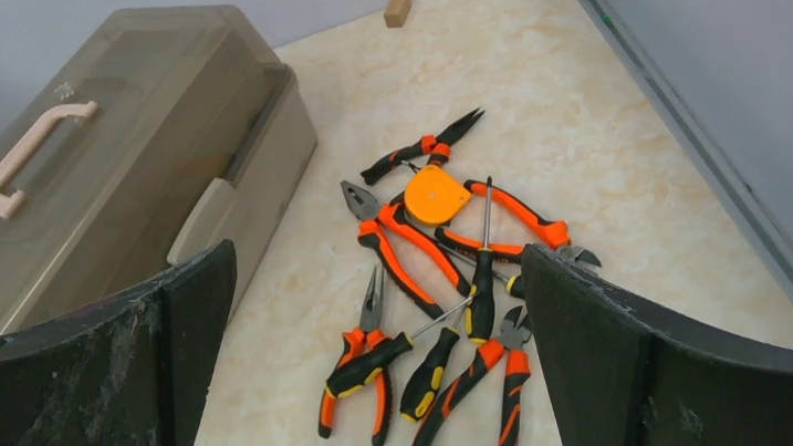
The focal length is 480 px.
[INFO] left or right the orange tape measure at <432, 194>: right
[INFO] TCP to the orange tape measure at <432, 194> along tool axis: 23.3 cm
